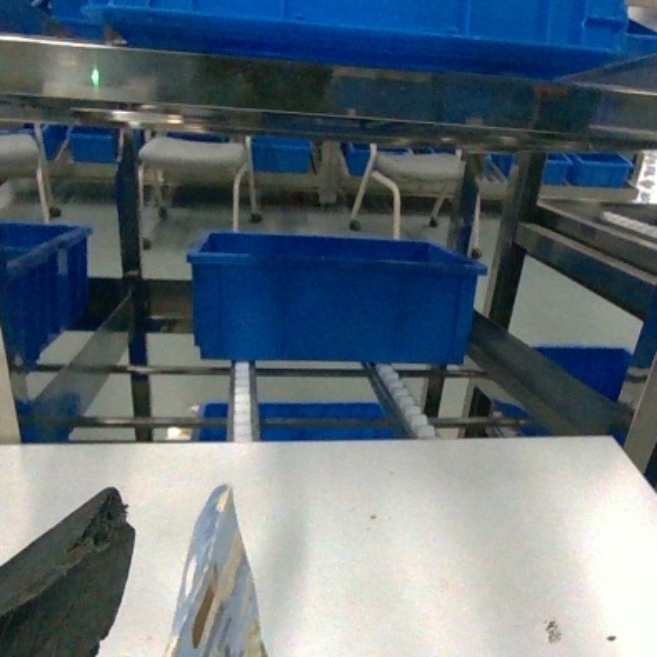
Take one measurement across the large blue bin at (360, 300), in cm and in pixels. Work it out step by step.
True span ≈ 44.4 cm
Endpoints: (194, 294), (472, 305)
Apparent span = √((472 − 194)² + (305 − 294)²) = 278 px
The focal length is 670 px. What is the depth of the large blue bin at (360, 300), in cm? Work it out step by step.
Distance from the camera = focal length × true span ÷ apparent span = 670 × 44.4 ÷ 278 = 107.0 cm
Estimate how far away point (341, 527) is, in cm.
55.7
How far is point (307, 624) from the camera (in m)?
0.46
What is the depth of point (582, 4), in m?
0.51
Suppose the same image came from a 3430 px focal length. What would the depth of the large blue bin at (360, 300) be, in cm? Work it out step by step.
Distance from the camera = focal length × true span ÷ apparent span = 3430 × 44.4 ÷ 278 = 547.8 cm
